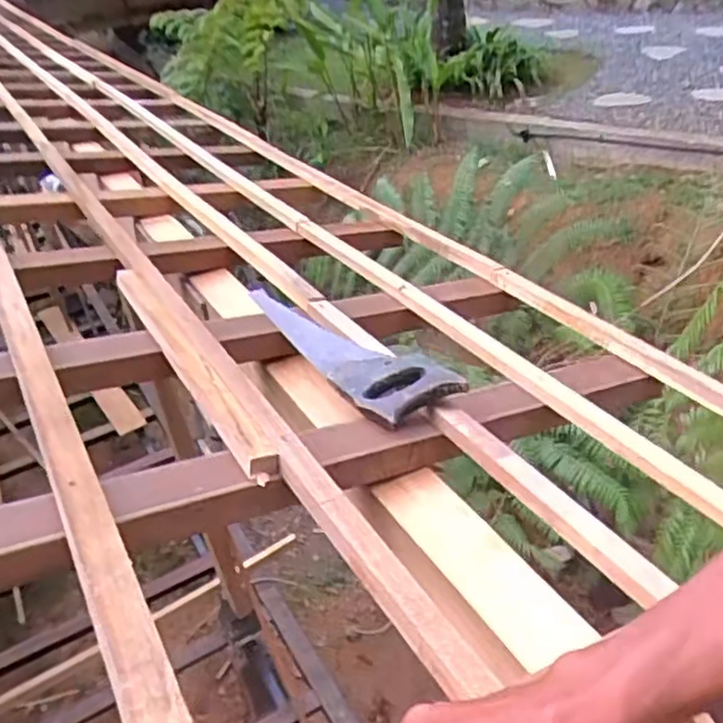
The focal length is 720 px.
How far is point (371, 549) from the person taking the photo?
621 millimetres

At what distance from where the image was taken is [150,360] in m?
0.925

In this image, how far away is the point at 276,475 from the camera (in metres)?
0.738

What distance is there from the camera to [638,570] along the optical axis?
2.090 feet

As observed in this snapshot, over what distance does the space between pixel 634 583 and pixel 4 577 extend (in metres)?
0.549

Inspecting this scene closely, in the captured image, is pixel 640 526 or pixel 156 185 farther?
pixel 640 526

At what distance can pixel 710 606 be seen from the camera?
1.222ft

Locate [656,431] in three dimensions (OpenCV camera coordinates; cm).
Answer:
(85.3, 20.2, 207.2)

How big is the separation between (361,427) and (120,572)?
13.36 inches

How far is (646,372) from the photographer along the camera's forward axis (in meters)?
1.014

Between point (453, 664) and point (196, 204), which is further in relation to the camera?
point (196, 204)

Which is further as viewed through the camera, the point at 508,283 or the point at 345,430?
the point at 508,283

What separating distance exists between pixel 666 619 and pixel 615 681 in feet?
0.140

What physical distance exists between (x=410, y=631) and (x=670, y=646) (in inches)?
9.42

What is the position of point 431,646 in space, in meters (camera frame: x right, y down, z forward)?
(0.053, 0.216, 0.543)

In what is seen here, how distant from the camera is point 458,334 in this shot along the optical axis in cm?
105.0

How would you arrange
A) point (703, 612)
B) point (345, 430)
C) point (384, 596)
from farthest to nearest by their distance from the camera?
point (345, 430) > point (384, 596) > point (703, 612)

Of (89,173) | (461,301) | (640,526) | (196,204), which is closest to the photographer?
(461,301)

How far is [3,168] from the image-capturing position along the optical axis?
5.062 feet

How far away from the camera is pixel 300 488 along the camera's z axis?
2.305 ft

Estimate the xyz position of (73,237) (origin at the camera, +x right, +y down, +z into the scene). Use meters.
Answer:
(-0.543, -0.234, 1.353)

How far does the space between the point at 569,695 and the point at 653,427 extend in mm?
1847

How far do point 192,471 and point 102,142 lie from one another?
1375 mm
